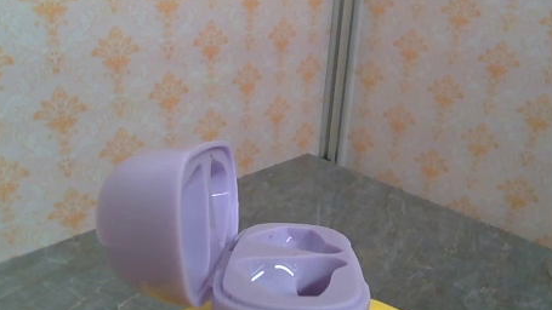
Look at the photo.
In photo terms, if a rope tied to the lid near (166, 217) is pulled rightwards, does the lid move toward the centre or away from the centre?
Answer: Toward the centre
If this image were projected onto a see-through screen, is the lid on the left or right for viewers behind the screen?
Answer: Right
